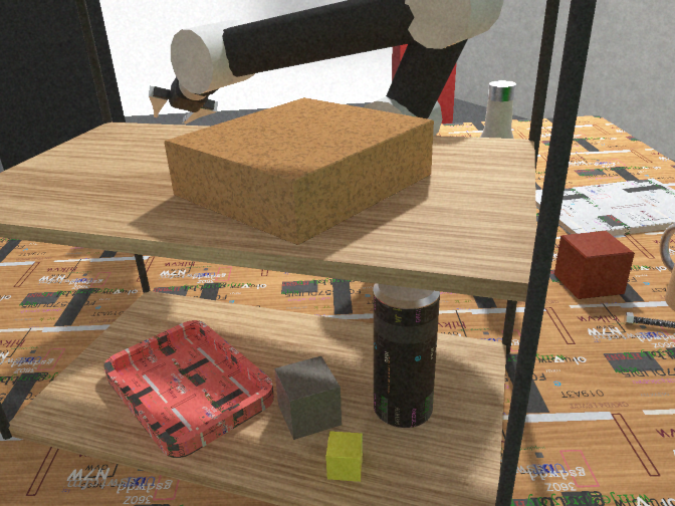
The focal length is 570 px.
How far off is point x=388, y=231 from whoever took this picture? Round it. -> 0.36 m
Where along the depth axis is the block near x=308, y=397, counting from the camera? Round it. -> 0.48 m
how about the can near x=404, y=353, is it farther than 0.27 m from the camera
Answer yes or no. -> yes
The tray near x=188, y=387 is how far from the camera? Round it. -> 0.56 m
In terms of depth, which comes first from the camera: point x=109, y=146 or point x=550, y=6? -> point x=550, y=6
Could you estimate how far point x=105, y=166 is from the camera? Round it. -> 0.49 m
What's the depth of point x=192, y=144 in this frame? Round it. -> 0.39 m
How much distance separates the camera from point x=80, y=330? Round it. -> 0.67 m
